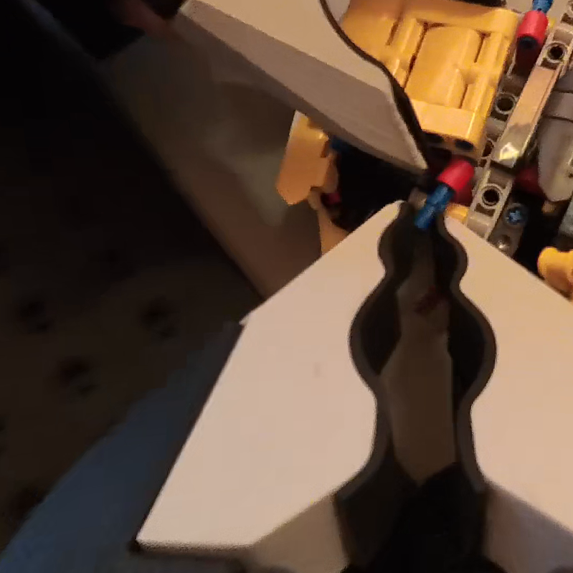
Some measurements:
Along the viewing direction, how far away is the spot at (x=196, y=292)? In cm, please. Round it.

Approximately 17 cm.

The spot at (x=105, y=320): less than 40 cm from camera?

yes

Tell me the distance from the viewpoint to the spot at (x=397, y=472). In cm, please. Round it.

16 cm, roughly.

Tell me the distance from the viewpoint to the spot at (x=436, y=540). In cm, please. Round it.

Somewhere near 14 cm.

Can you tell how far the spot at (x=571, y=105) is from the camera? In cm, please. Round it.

Roughly 13 cm.

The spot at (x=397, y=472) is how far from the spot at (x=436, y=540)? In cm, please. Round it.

About 2 cm.

